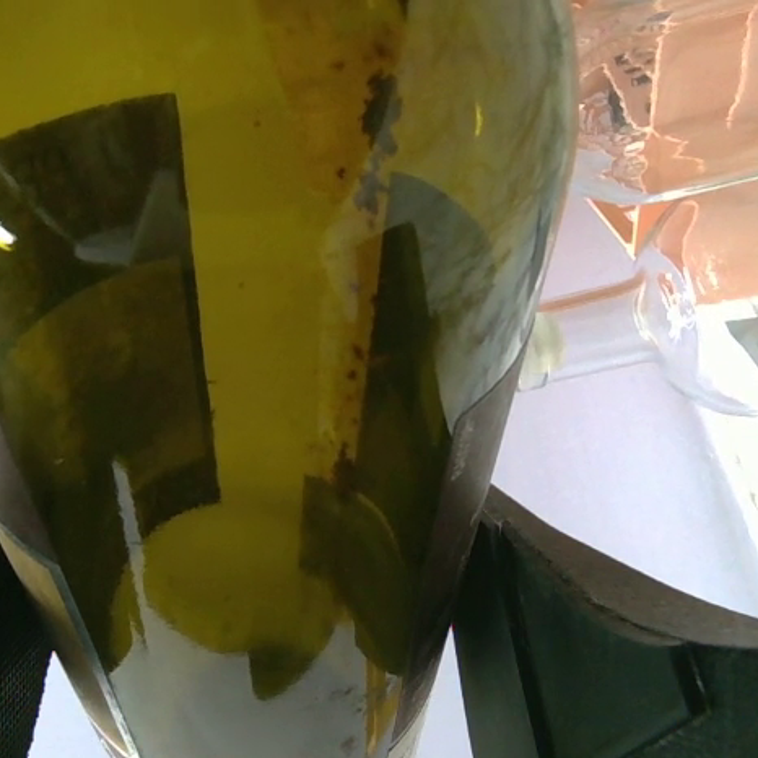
In this image, is the bottle at (207, 204) less than 20 centimeters from the tips of the fingers?
A. Yes
B. No
Answer:
A. Yes
